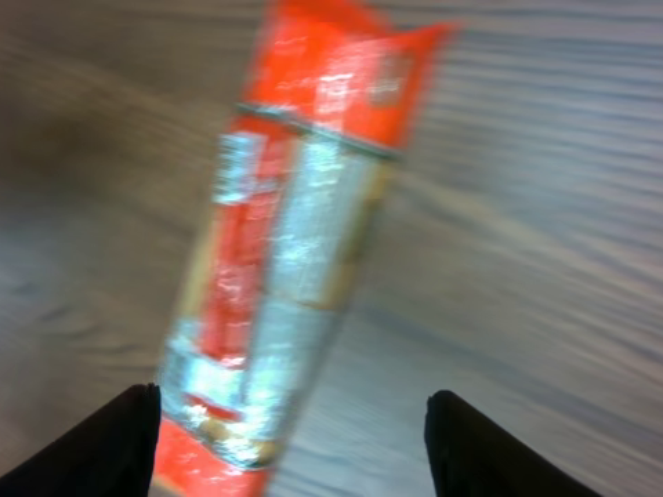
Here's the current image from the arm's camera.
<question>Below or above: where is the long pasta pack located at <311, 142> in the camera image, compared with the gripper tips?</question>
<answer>The long pasta pack located at <311, 142> appears above the gripper tips in the camera image.</answer>
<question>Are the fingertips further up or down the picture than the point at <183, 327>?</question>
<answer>The fingertips are further down in the picture.</answer>
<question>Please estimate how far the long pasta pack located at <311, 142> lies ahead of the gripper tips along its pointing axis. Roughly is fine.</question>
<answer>Still 0.13 m.</answer>
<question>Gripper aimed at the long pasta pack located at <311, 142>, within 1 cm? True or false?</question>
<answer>False.</answer>
